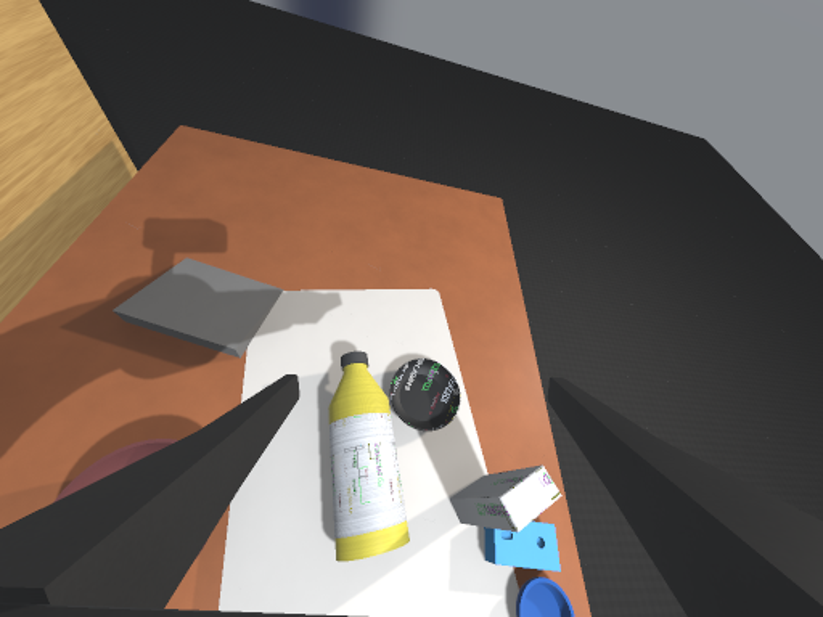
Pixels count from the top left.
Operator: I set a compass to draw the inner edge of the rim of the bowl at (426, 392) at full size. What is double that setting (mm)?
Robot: 82 mm
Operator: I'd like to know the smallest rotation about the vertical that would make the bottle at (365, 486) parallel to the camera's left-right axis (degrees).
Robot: 79 deg
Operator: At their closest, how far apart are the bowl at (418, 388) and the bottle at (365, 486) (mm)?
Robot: 7 mm
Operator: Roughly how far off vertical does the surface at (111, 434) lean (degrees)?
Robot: 90 deg
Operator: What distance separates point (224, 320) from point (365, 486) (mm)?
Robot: 240 mm
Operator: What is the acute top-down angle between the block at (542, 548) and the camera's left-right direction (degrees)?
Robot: 6 deg
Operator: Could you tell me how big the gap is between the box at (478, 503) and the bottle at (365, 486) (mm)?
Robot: 54 mm
